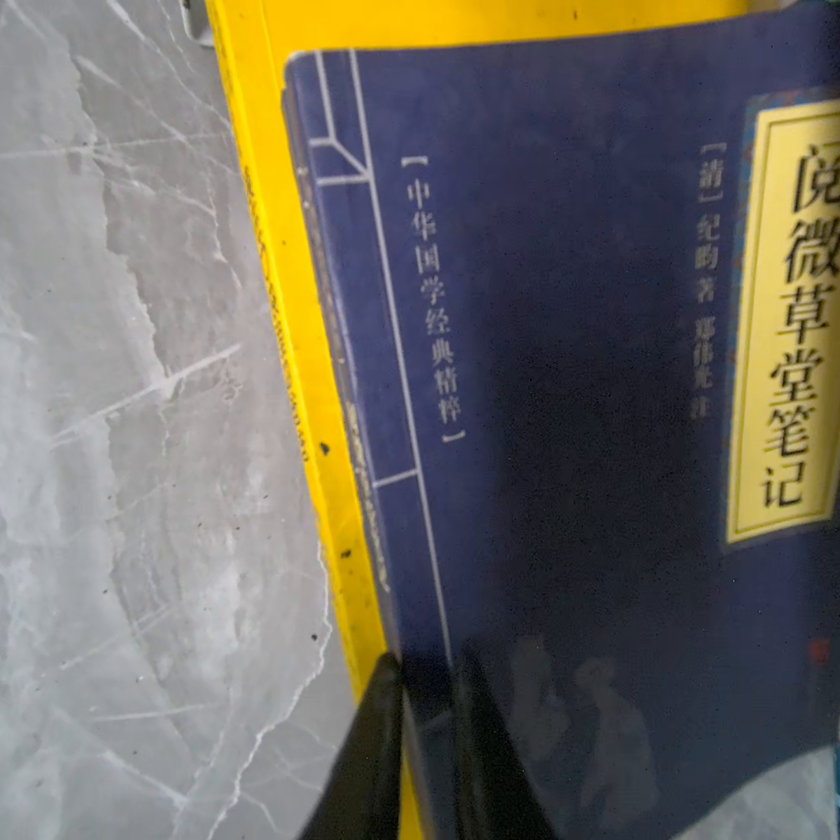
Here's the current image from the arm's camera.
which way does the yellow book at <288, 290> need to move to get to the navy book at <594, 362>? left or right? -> right
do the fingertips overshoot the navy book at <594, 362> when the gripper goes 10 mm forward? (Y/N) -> N
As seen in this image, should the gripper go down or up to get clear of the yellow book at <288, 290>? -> down
